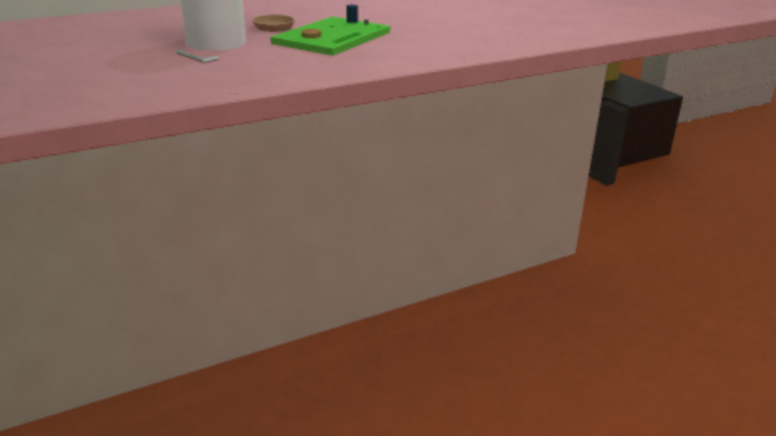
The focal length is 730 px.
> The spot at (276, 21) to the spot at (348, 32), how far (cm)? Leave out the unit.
14.7
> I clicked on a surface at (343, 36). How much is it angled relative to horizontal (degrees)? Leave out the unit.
3
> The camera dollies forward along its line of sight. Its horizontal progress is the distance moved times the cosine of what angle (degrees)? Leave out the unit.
28
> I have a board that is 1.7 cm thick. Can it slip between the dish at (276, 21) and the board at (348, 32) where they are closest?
Yes.
